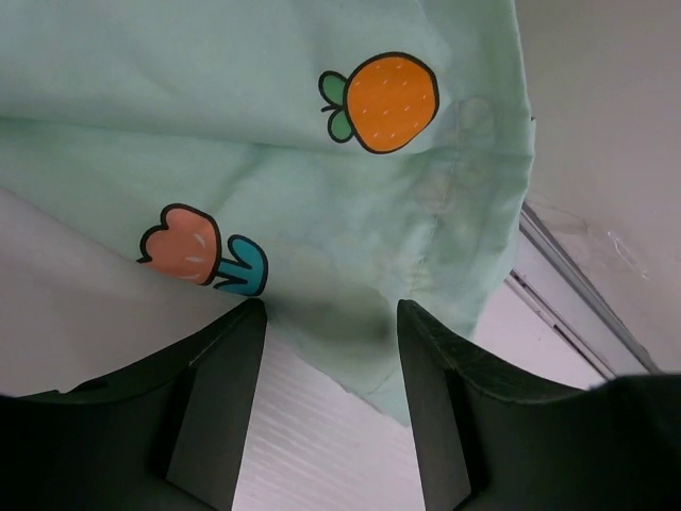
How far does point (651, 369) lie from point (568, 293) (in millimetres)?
111

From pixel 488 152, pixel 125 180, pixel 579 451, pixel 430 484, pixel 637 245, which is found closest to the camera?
pixel 579 451

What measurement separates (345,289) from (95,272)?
80mm

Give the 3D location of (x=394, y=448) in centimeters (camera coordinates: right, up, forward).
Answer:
(2.2, -8.1, 17.9)

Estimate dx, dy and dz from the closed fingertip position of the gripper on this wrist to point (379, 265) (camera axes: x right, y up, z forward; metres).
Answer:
(0.019, 0.015, 0.005)

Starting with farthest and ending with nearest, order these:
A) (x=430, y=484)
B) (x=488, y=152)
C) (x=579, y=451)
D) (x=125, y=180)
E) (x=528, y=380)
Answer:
1. (x=488, y=152)
2. (x=125, y=180)
3. (x=430, y=484)
4. (x=528, y=380)
5. (x=579, y=451)

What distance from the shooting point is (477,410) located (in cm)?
6.1

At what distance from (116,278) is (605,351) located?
10.28 inches

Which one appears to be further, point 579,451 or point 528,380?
point 528,380

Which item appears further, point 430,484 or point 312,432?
point 312,432

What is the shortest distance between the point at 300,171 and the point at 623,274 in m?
0.187

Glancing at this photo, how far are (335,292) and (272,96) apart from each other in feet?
0.228

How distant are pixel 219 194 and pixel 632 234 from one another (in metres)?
0.180

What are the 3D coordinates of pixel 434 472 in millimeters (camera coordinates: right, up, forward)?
(20, -46, 90)

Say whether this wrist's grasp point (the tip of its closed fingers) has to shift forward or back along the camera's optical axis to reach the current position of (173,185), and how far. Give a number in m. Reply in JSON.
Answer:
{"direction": "back", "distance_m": 0.029}

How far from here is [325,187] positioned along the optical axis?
14.2cm

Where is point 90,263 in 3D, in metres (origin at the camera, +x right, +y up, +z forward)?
(-0.074, -0.001, 0.122)

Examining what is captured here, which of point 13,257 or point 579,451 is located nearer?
point 579,451

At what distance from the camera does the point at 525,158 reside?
0.137 metres

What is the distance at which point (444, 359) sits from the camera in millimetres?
89

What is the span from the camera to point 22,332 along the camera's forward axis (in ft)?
0.379

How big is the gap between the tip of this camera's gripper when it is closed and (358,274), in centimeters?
1.6

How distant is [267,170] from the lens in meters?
0.131

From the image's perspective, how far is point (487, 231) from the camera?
0.151 meters

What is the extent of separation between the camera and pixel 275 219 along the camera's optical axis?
0.445ft

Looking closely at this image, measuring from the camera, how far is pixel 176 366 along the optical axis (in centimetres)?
8.5

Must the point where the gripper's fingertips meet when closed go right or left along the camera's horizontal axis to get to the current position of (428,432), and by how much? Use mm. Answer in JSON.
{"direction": "right", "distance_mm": 26}
